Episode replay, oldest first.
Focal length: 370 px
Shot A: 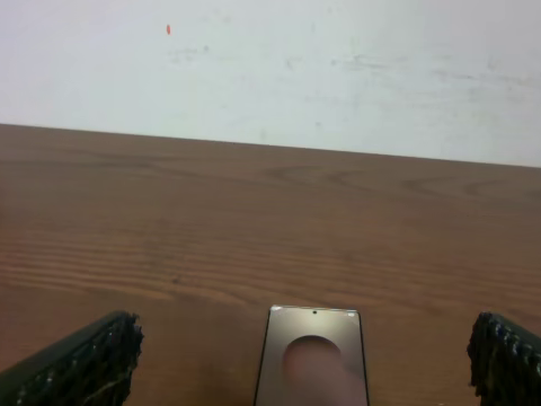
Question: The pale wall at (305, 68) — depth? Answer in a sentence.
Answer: It's roughly 56cm from the lens.

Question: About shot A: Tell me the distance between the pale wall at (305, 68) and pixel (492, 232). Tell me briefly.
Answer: Looks like 36cm.

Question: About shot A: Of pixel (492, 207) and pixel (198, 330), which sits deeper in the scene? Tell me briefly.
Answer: Looks like pixel (492, 207).

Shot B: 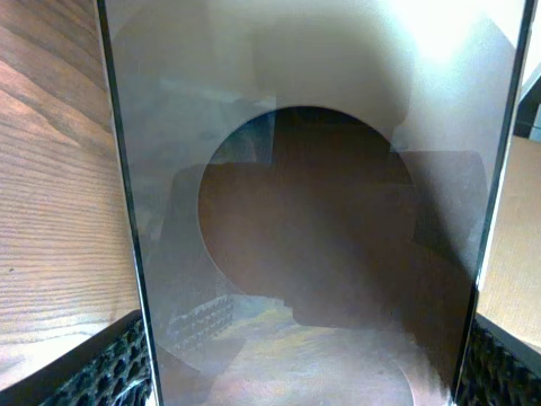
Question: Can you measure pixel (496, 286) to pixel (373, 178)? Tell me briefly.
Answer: Straight line: 78cm.

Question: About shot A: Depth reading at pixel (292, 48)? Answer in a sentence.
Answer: That's 55cm.

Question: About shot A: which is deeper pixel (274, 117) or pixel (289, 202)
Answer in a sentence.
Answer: Pixel (274, 117) is the more distant one.

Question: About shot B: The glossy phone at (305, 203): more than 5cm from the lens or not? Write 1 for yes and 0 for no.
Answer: 1

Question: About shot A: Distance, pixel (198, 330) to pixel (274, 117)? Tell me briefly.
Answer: roughly 40cm

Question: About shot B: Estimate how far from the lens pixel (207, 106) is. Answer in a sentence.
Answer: The camera is 7cm from pixel (207, 106).

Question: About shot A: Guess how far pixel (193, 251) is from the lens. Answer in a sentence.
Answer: That's 39cm.

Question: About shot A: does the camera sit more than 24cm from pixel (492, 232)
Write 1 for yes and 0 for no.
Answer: 1

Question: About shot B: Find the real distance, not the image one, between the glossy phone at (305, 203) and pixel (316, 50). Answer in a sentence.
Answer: They're about 3cm apart.

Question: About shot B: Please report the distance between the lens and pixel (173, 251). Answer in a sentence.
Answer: It's roughly 8cm from the lens.

